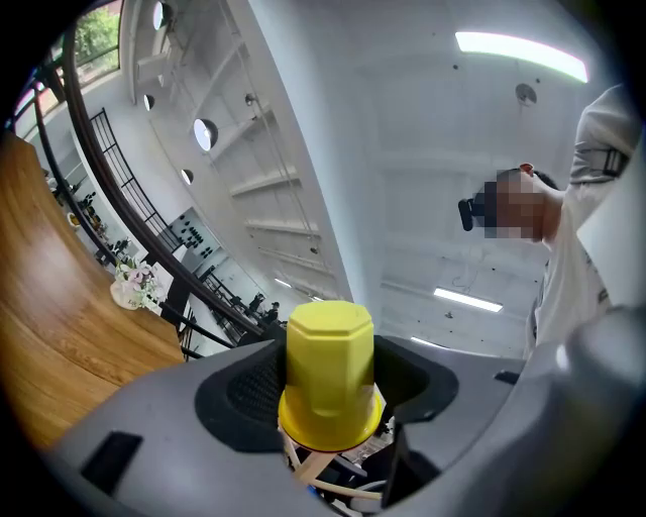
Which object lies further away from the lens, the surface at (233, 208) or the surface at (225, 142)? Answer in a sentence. Measured from the camera, the farther of the surface at (233, 208) and the surface at (225, 142) is the surface at (233, 208).
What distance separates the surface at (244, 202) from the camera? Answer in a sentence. The surface at (244, 202) lies at roughly 5.28 meters from the camera.
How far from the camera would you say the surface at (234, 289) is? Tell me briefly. The surface at (234, 289) is at a depth of 6.11 meters.
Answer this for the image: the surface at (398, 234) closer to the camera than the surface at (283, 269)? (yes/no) yes
